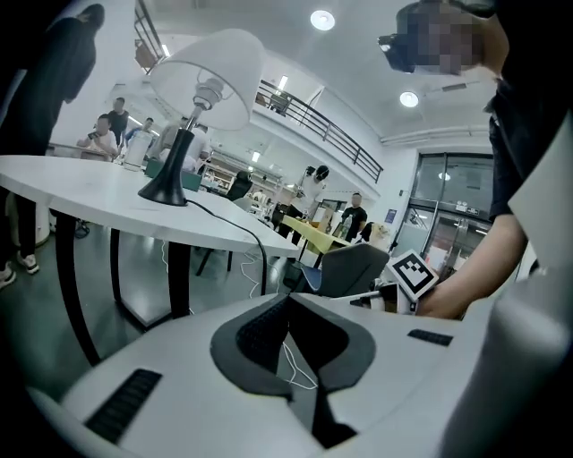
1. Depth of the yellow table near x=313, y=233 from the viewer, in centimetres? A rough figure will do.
133
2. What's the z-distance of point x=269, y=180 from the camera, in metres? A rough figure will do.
3.48
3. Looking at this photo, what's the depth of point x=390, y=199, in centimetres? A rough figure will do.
363
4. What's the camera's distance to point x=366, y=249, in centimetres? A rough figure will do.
66
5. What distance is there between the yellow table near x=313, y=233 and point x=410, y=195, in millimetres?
4164
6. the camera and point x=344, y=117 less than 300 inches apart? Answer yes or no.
yes
